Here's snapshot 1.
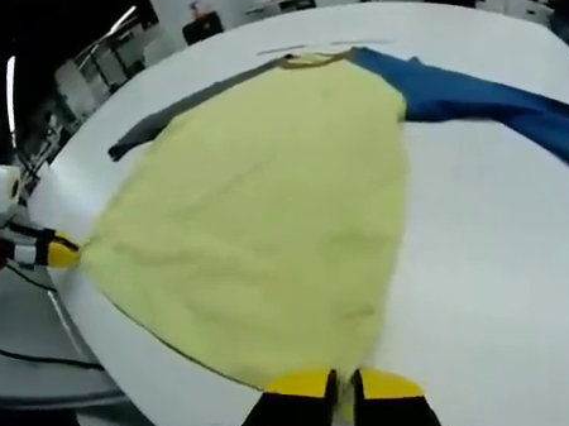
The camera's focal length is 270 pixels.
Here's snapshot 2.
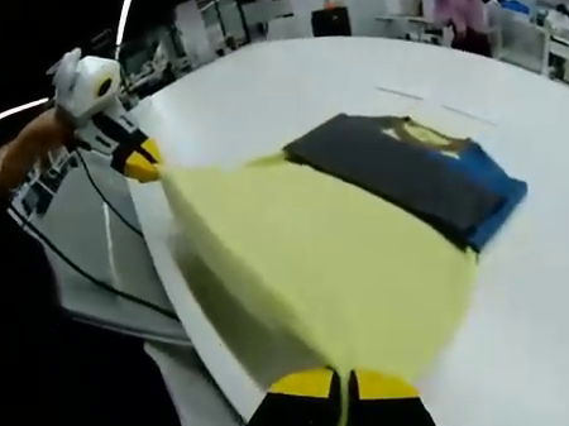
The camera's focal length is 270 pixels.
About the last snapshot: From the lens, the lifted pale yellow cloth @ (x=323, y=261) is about 209 millimetres away.
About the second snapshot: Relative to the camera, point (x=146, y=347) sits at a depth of 232 millimetres.
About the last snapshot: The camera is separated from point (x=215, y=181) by 290 millimetres.
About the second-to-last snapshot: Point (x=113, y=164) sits 427 millimetres from the camera.
